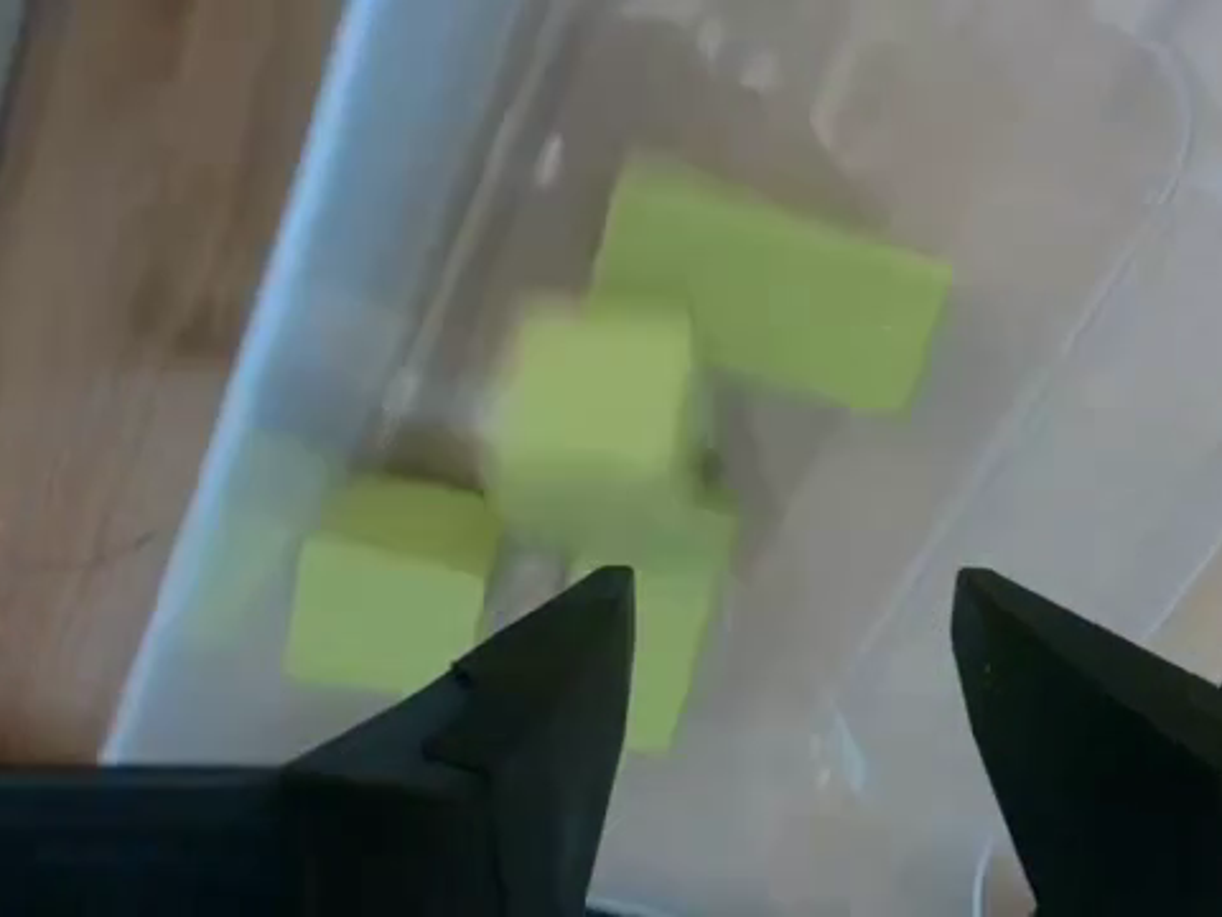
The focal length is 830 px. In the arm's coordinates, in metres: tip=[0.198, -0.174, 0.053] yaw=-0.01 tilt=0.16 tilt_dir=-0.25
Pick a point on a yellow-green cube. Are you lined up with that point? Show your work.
Yellow-green cube: at (398, 559)
Spot straight below the gripper: (732, 438)
Error right in the picture: about -0.062 m
Error up in the picture: about -0.009 m
Picture right, in the arm's axes = (cos(yaw), sin(yaw)) = (cos(-0.01), sin(-0.01)) = (1.000, -0.010)
Picture up, in the arm's axes = (-sin(yaw), cos(yaw)) = (0.010, 1.000)
Move = error right * picture right + error up * picture up = -0.062 * (1.000, -0.010) + (-0.009) * (0.010, 1.000) = (-0.062, -0.008) m
Target = tip + move = (0.198, -0.174) + (-0.062, -0.008) = (0.136, -0.182) m
Length of the move = sqrt((-0.062)^2 + (-0.008)^2) = 0.063 m
Lined up (within 0.02 m)? 0.063 >= 0.02, so no
